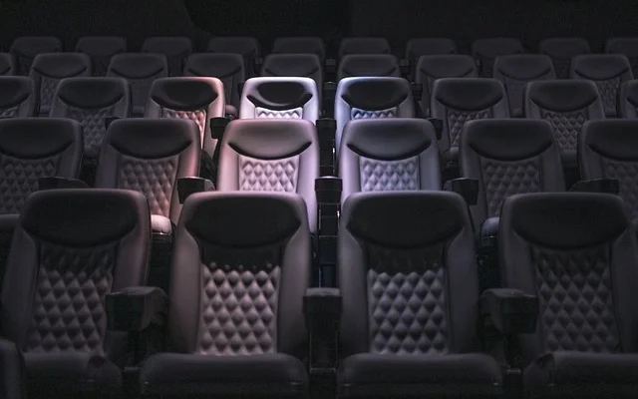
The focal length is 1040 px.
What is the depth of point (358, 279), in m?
4.145
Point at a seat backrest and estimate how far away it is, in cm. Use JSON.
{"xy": [407, 273], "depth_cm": 422.5}
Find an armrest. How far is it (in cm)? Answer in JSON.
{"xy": [136, 308], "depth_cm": 368.3}
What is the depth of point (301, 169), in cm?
532.9
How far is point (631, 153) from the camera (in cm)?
538.1
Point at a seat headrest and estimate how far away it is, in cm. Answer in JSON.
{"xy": [84, 215], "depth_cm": 426.0}
